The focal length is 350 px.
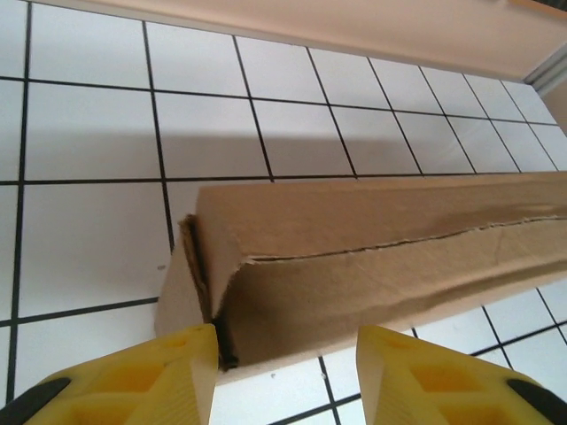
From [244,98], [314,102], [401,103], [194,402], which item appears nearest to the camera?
[194,402]

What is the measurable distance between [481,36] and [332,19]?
281mm

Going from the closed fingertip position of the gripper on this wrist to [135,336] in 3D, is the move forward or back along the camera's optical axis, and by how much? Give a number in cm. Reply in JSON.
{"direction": "forward", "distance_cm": 14.1}

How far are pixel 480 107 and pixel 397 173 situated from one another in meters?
0.265

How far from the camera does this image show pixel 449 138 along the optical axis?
481mm

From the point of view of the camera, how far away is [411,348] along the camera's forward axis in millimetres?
76

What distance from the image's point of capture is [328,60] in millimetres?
459

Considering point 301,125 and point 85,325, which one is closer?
point 85,325

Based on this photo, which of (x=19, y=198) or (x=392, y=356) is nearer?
(x=392, y=356)

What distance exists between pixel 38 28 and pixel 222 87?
0.172 meters

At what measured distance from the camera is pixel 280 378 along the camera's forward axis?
0.256 metres

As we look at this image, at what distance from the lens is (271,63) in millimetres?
414

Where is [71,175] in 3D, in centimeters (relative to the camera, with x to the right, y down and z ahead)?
(-16.3, -3.0, 26.9)

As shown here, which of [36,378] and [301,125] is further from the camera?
[301,125]

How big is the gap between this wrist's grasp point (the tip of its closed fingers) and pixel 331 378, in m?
0.203

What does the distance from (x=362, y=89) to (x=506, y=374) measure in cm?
44.2

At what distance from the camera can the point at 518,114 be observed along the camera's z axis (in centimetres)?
59.1

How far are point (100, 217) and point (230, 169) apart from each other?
4.63 inches

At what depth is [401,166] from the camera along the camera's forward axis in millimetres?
415

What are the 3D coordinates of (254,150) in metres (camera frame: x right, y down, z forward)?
(-0.027, -0.063, 0.346)

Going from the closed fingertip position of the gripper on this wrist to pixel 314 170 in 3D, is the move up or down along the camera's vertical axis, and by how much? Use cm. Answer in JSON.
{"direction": "up", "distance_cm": 8.0}

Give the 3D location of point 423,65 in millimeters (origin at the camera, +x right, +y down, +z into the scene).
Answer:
(224, -237, 552)

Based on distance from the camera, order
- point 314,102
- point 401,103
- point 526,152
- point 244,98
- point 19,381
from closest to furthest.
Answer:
point 19,381, point 244,98, point 314,102, point 401,103, point 526,152

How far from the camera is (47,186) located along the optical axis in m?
0.258

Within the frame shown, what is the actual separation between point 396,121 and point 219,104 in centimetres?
23.3

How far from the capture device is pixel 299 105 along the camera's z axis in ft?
1.306

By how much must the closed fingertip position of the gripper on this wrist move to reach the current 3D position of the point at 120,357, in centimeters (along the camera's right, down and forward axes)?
(-3.5, -0.5, -2.2)
